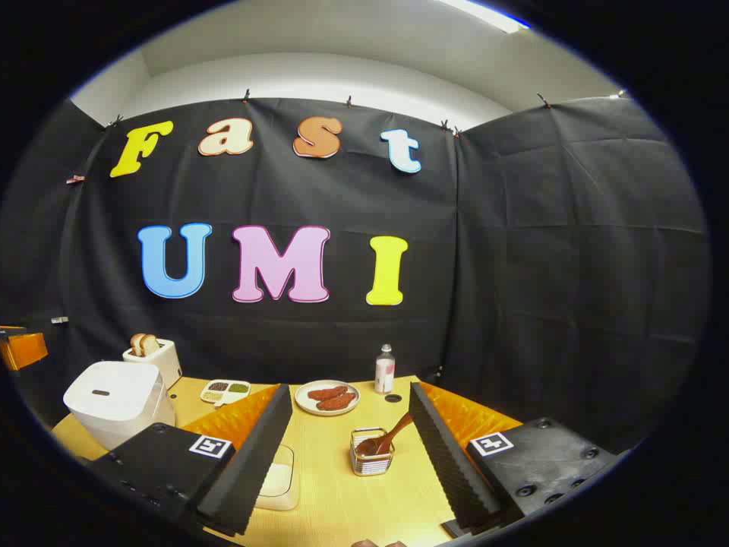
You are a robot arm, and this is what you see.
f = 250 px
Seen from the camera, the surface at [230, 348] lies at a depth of 30.9 inches.
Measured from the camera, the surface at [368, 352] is 38.2 inches away.
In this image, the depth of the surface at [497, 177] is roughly 35.8 inches.
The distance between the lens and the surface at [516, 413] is 26.0 inches.
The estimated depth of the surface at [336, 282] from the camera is 36.7 inches.
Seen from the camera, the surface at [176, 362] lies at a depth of 25.2 inches.
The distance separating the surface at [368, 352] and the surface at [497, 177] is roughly 41.5 inches.
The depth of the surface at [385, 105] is 40.0 inches.
